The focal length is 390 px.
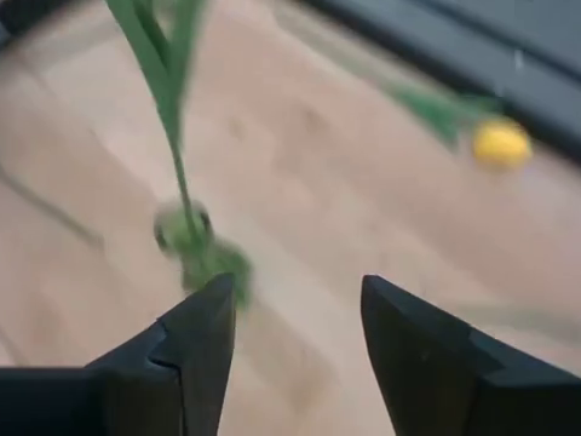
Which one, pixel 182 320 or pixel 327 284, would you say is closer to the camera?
pixel 182 320

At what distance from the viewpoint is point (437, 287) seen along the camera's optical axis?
354 millimetres

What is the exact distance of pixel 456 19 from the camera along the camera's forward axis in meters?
0.488

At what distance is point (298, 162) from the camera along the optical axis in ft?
1.338

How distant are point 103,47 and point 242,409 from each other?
45.6cm

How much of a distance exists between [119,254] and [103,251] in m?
0.017

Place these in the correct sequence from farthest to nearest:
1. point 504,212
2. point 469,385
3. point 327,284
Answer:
1. point 504,212
2. point 327,284
3. point 469,385

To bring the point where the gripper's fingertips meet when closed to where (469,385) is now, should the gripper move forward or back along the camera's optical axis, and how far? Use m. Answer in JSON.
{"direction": "back", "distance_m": 0.048}

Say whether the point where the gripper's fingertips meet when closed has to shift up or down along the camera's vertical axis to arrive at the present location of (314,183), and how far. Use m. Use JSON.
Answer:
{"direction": "up", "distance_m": 0.054}

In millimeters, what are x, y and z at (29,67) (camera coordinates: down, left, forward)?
(-192, 333, 471)

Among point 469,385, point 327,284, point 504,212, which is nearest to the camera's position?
point 469,385

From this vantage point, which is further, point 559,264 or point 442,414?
point 559,264

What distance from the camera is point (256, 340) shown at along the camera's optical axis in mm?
336

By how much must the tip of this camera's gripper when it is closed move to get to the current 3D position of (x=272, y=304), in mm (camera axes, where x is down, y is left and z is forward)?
(58, 19, 240)

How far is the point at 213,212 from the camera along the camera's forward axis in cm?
38.6

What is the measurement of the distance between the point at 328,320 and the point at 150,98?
319mm

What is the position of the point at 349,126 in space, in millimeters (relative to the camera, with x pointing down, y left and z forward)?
(-98, -62, 425)

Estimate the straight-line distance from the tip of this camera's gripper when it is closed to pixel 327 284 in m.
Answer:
0.251

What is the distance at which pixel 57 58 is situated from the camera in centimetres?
47.6

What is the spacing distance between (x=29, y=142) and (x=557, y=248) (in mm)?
555

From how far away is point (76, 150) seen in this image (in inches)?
16.51

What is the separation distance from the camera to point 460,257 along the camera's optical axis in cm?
36.5

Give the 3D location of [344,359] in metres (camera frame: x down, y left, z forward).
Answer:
(0.118, -0.044, 0.330)

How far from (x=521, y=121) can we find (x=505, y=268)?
0.153 metres

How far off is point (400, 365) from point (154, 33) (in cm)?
15.0

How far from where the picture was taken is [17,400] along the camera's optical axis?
3.2 centimetres

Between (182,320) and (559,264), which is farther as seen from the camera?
(559,264)
